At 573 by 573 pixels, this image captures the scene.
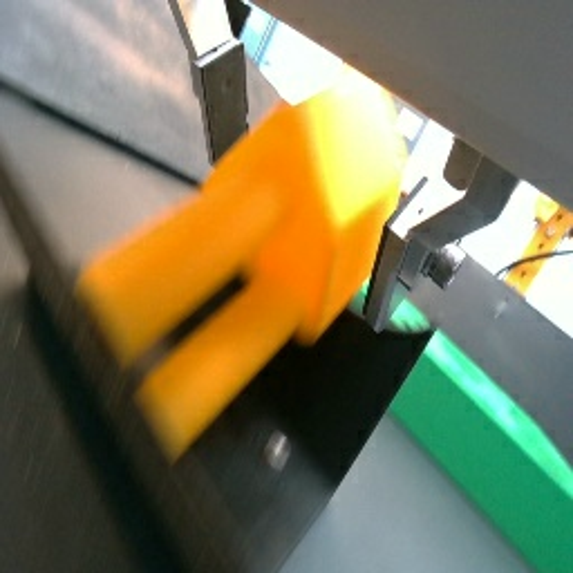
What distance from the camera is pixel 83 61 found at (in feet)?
0.96

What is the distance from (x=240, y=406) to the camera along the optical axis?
0.485 ft

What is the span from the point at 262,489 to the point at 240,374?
0.04 metres

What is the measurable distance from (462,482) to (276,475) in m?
0.20

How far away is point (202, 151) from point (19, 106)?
0.20m

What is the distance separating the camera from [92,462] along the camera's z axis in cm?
9.9

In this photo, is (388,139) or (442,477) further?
(442,477)

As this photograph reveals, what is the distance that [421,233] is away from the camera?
0.11m

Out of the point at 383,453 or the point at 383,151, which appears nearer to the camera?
the point at 383,151

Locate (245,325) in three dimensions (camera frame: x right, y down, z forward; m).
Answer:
(-0.011, 0.009, 0.112)

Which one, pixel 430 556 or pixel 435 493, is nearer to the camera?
pixel 430 556

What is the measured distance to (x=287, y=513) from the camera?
123mm

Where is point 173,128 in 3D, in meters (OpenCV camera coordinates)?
(-0.117, -0.130, 0.382)

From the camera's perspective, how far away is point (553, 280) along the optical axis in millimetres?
1555

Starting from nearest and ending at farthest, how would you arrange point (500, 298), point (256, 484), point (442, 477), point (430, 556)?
point (256, 484) < point (430, 556) < point (442, 477) < point (500, 298)

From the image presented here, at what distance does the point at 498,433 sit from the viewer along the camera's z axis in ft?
0.83

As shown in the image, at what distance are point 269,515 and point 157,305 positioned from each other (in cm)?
7.0

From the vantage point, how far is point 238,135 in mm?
171

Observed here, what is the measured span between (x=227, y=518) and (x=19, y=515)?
5.2cm

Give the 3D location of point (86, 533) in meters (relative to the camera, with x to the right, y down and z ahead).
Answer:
(-0.048, 0.046, 0.085)

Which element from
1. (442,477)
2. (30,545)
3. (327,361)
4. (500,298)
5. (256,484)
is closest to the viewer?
(30,545)

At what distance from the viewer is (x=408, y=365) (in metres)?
0.14
